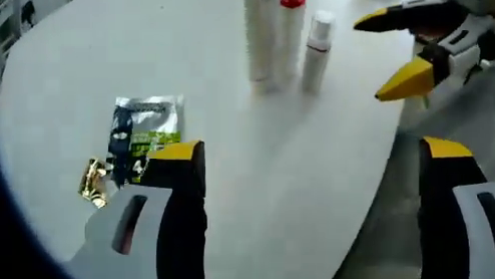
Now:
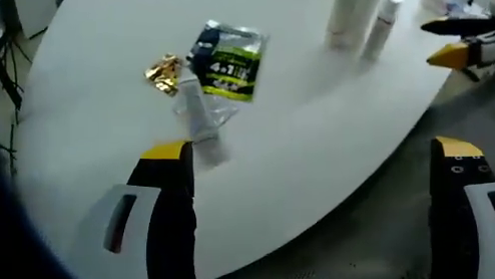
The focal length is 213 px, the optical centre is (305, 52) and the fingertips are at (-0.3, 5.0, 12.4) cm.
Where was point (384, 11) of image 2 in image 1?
[315, 37]
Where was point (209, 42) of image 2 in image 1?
[124, 131]
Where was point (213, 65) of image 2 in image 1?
[135, 165]
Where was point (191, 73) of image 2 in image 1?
[115, 185]
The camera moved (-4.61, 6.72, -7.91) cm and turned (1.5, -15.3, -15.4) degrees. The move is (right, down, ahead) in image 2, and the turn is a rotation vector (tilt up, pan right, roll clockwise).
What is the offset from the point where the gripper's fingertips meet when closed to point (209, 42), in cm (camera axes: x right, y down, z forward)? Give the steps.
In image 1: (124, 131)
Lens distortion: too large to triangulate
Estimated depth ≈ 32.7 cm
Right of the camera ≈ -15.8 cm
Down from the camera ≈ -1.6 cm
Offset = (right, down, depth) - fingertips = (-15.8, -1.6, 32.7) - (-0.3, 5.0, 12.4) = (-15.5, -6.6, 20.3) cm
Between the fingers? no
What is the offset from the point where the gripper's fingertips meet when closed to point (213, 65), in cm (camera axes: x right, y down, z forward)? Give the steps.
In image 1: (135, 165)
Lens distortion: too large to triangulate
Estimated depth ≈ 28.9 cm
Right of the camera ≈ -13.3 cm
Down from the camera ≈ 2.0 cm
Offset = (right, down, depth) - fingertips = (-13.3, 2.0, 28.9) - (-0.3, 5.0, 12.4) = (-13.0, -3.0, 16.5) cm
Between the fingers? no
